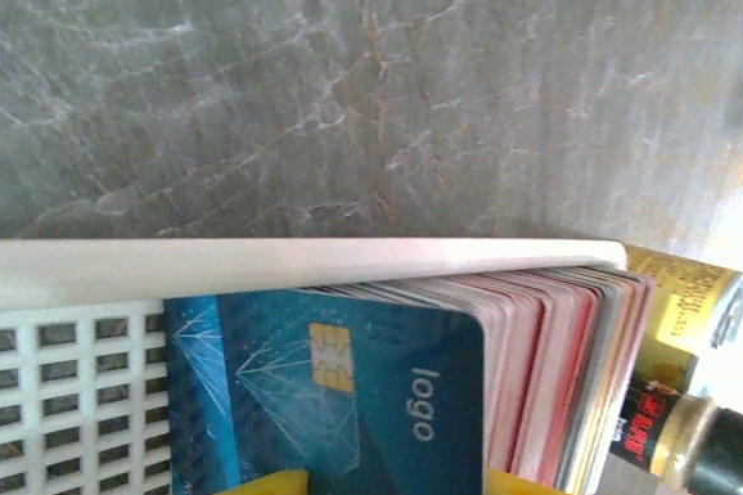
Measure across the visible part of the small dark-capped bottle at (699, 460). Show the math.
Physical span ≈ 3.4 cm
Edge pixels: (688, 492), (719, 407)
Span in the image = √((719 − 688)² + (492 − 407)²) = 90 px
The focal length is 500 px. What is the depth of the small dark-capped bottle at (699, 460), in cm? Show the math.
Distance = focal length × physical span ÷ span in the image = 500 × 3.4 ÷ 90 = 18.9 cm
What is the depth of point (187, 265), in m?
0.068
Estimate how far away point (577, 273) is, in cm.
13.9
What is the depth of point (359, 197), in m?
0.138
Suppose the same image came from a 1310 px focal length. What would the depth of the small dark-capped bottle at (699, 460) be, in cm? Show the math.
Distance = focal length × physical span ÷ span in the image = 1310 × 3.4 ÷ 90 = 49.5 cm
